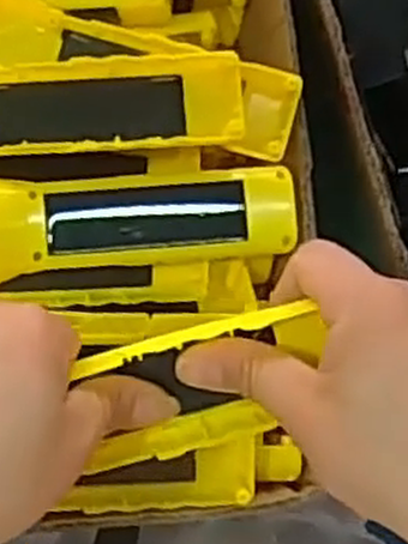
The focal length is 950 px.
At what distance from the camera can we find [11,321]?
29.2 cm

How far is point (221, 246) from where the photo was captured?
17.41 inches

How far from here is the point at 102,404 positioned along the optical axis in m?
0.329

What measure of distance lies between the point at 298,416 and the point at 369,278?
52 mm

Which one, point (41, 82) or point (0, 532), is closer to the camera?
point (0, 532)

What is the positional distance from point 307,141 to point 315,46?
0.048m

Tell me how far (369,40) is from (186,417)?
235mm

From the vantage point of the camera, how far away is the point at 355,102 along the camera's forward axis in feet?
1.526

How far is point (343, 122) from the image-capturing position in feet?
1.534

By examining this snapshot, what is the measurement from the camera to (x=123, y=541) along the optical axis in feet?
1.839

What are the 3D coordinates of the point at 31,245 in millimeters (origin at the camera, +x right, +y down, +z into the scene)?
(-78, -12, 423)

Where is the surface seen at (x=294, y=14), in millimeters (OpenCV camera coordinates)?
(44, -128, 477)

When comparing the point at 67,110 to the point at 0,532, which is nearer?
the point at 0,532

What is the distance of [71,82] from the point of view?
0.443 metres

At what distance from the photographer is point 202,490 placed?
0.439 metres

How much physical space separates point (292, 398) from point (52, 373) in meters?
0.083

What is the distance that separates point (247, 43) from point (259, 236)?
0.130 meters

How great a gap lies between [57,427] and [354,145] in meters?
0.231

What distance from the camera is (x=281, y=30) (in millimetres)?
482

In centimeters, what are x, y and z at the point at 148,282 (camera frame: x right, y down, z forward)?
(-2.8, 0.5, 46.4)
